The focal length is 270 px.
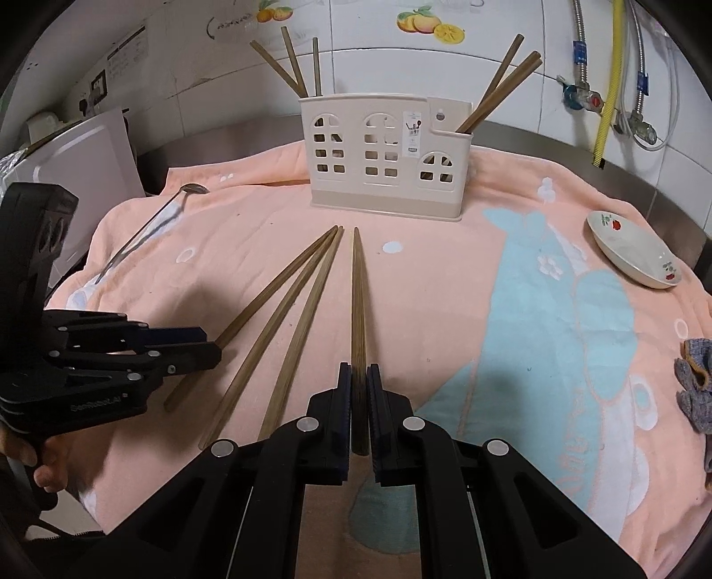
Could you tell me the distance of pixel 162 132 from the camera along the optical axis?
0.396 metres

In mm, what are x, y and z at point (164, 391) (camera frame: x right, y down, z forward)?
(-132, 61, 149)

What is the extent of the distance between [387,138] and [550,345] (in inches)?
9.65

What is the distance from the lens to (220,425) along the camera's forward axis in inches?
5.37

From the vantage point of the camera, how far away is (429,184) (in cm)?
27.4

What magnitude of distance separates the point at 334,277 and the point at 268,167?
269mm

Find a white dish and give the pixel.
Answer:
[632, 254]

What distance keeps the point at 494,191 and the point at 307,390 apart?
1.269ft

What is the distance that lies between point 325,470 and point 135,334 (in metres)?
0.154

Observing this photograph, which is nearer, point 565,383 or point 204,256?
point 565,383

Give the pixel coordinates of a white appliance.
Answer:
[76,178]

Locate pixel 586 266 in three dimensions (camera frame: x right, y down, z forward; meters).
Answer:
(0.273, -0.043, 0.235)

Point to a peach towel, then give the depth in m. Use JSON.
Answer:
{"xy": [445, 312], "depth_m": 0.195}

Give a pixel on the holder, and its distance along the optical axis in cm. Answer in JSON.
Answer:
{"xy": [385, 156], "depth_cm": 26.3}

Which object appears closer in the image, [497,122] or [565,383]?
[565,383]

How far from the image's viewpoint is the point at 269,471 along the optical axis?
5.5 centimetres

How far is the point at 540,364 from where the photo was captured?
0.509 feet

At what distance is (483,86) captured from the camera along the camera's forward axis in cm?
27.6

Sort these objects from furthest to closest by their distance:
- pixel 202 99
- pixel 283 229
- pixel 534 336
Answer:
1. pixel 202 99
2. pixel 283 229
3. pixel 534 336

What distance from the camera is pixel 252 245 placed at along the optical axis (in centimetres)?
27.0

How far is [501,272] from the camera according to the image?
0.746 ft
